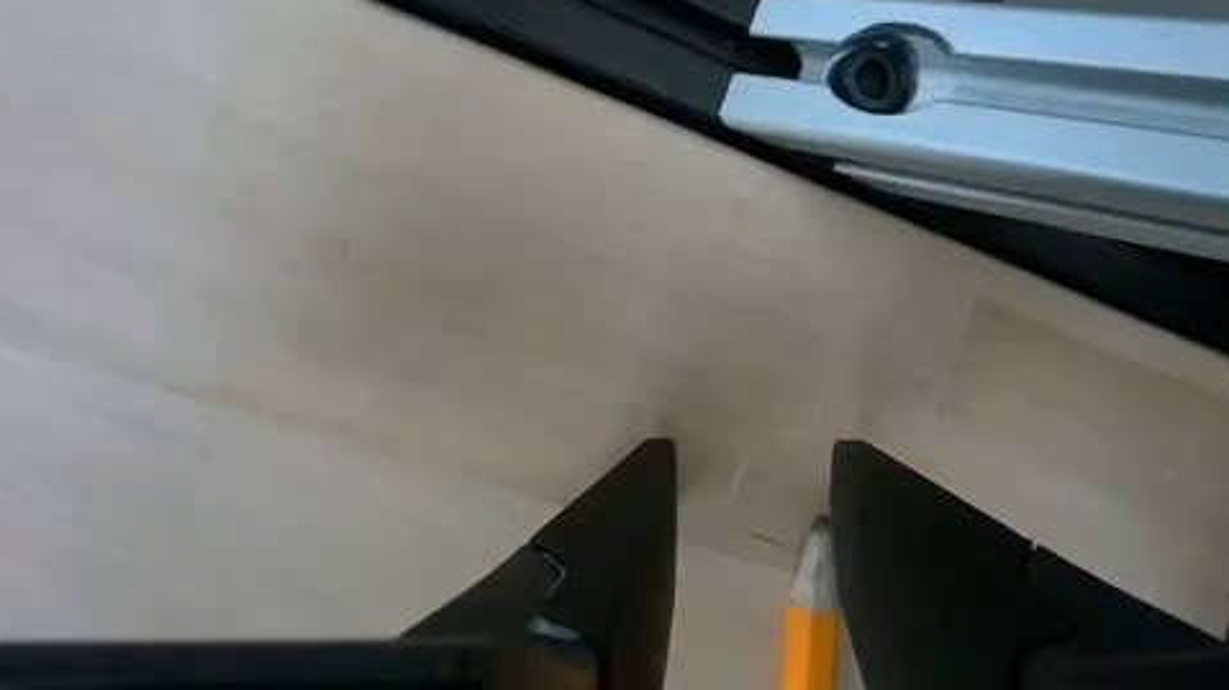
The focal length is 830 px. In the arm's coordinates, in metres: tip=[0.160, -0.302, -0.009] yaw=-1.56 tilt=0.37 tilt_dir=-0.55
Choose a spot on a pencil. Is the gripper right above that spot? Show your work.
Pencil: at (809, 616)
Going straight down, the gripper lands at: (754, 471)
Offset right in the picture ≈ 0.007 m
Offset up in the picture ≈ -0.021 m
Picture right, in the arm's axes = (cos(yaw), sin(yaw)) = (cos(-1.56), sin(-1.56)) = (0.011, -1.000)
Picture up, in the arm's axes = (-sin(yaw), cos(yaw)) = (1.000, 0.011)
Move = offset right * picture right + offset up * picture up = 0.007 * (0.011, -1.000) + (-0.021) * (1.000, 0.011) = (-0.021, -0.007) m
Goal = tip + move = (0.160, -0.302) + (-0.021, -0.007) = (0.139, -0.309) m
Length of the move = sqrt((-0.021)^2 + (-0.007)^2) = 0.022 m
Lined up (within 0.02 m)? 0.022 >= 0.02, so no
